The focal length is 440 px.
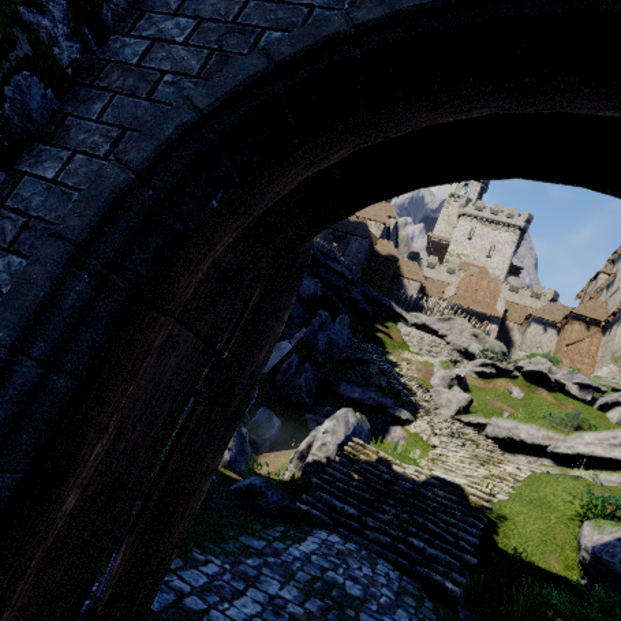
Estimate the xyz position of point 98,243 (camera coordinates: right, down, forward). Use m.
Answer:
(-0.74, -0.23, 1.57)

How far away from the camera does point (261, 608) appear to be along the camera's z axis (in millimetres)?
4774

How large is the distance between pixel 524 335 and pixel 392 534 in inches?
1671

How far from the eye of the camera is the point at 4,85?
2.01 m

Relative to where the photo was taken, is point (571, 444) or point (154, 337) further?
point (571, 444)

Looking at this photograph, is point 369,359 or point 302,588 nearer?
point 302,588

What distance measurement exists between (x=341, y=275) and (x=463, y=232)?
45.1 meters

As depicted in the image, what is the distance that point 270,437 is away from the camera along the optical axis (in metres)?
17.9

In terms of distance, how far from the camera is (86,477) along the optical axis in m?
1.52

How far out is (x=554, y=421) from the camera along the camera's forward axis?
19312 millimetres

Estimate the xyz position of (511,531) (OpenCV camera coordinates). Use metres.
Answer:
(5.27, 5.81, 10.98)

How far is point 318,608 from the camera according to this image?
5.24 meters

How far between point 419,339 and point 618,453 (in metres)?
21.5

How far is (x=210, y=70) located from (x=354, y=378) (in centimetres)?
2378

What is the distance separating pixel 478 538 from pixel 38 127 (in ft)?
37.9

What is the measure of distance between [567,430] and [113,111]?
22.0 metres

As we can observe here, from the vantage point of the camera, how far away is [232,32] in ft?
7.31

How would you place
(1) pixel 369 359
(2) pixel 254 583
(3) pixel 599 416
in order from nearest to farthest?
(2) pixel 254 583 → (1) pixel 369 359 → (3) pixel 599 416

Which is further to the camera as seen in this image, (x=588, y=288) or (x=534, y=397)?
(x=588, y=288)

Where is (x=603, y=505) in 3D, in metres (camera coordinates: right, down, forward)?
(7.91, 5.28, 11.25)

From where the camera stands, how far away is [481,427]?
22088mm

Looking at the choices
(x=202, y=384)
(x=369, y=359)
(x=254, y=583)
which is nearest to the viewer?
(x=202, y=384)

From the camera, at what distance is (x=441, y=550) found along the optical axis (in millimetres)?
8772
